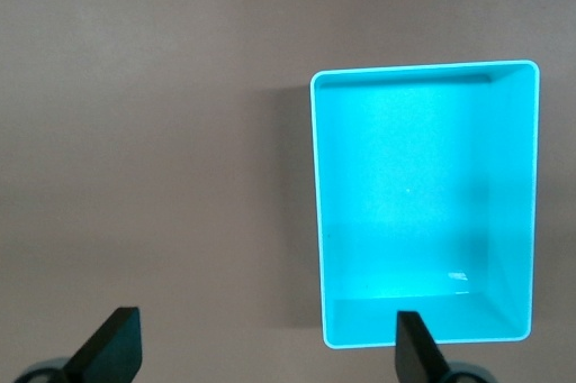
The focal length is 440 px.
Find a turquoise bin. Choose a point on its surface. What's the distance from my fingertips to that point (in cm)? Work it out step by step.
Where the fingertips would meet: at (272, 319), depth ≈ 16.4 cm
Turquoise bin: at (426, 148), depth ≈ 57.0 cm
Forward = object depth - fingertip depth = 57.0 - 16.4 = 40.6 cm
Right of the fingertips ≈ 17.6 cm
Down from the fingertips ≈ -7.6 cm
Distance = √(forward² + right² + down²) = √(40.6² + 17.6² + (-7.6)²) = 44.9 cm
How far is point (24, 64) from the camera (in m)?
0.564
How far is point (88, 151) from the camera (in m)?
0.580
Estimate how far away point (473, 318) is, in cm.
54.3
